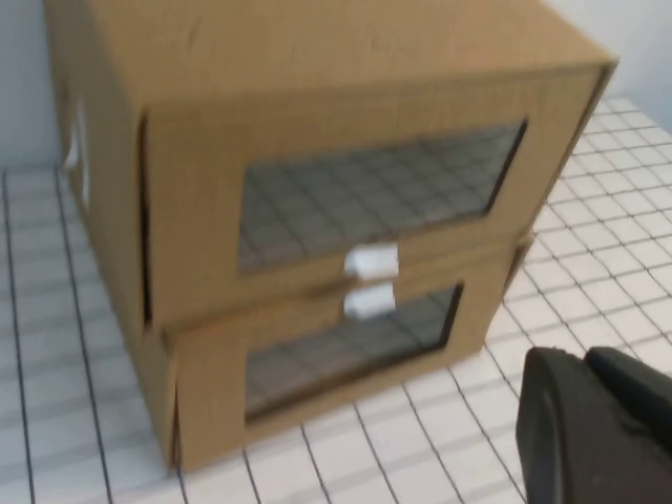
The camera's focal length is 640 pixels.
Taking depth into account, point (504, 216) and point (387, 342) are 5 inches apart.
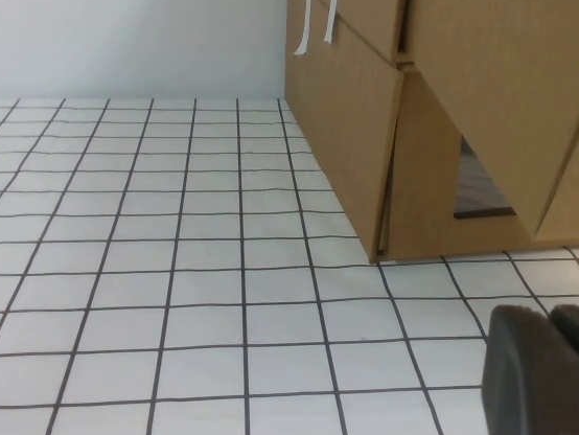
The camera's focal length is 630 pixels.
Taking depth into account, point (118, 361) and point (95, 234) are 5 inches apart.
